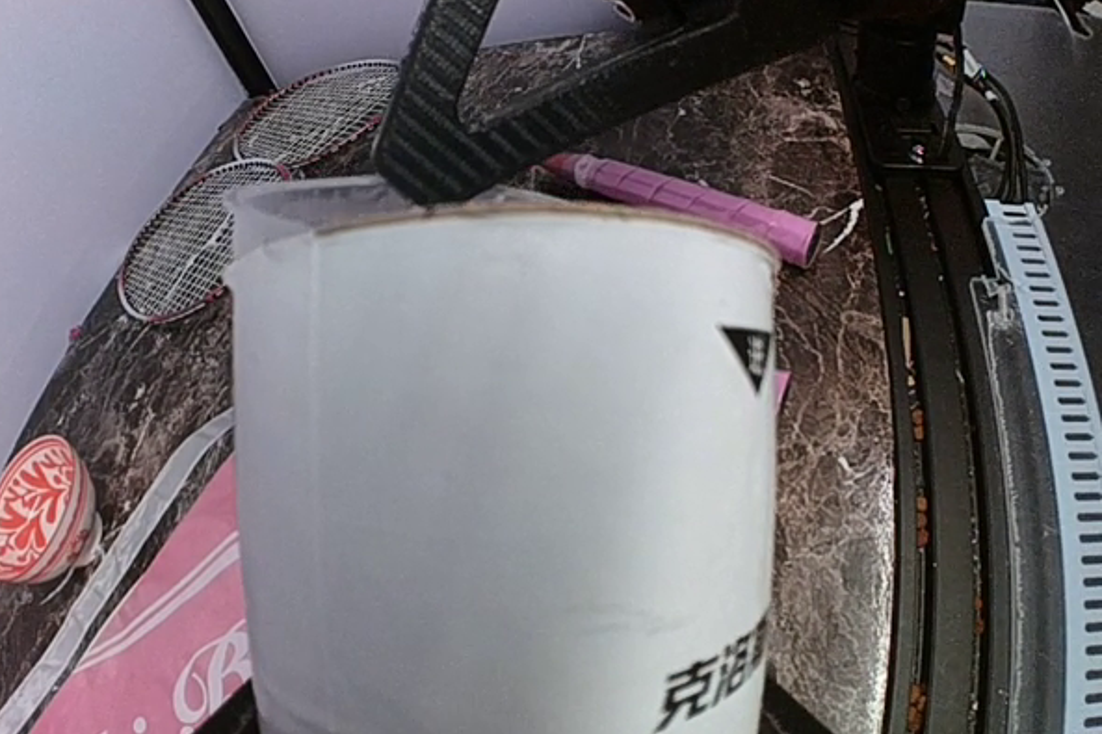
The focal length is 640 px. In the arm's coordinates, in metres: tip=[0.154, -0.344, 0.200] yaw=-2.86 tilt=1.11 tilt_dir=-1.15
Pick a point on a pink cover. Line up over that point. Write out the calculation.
Pink cover: at (166, 658)
Spot straight below the gripper: (506, 687)
Offset right in the image ≈ -0.256 m
Offset up in the image ≈ 0.040 m
Image right, in the arm's axes = (cos(yaw), sin(yaw)) = (cos(-2.86), sin(-2.86)) = (-0.961, -0.278)
Image up, in the arm's axes = (-sin(yaw), cos(yaw)) = (0.278, -0.961)
Move = offset right × image right + offset up × image up = -0.256 × (-0.961, -0.278) + 0.040 × (0.278, -0.961) = (0.257, 0.033) m
Target = tip + move = (0.154, -0.344) + (0.257, 0.033) = (0.411, -0.311) m
Length of the move = √(0.257² + 0.033²) = 0.259 m
Lined up before moving (within 0.02 m)? 0.259 ≥ 0.02, so no
